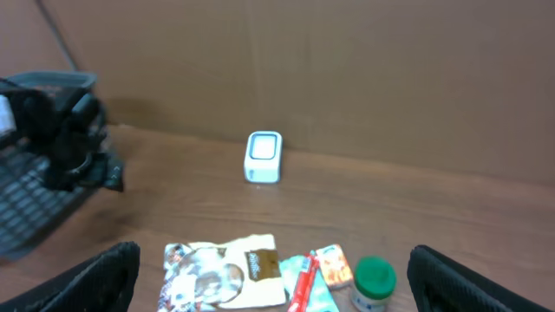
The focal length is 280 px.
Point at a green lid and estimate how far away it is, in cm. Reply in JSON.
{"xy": [375, 272], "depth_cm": 45.5}
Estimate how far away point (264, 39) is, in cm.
68.9
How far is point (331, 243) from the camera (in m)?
0.601
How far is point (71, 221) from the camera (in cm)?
71.1
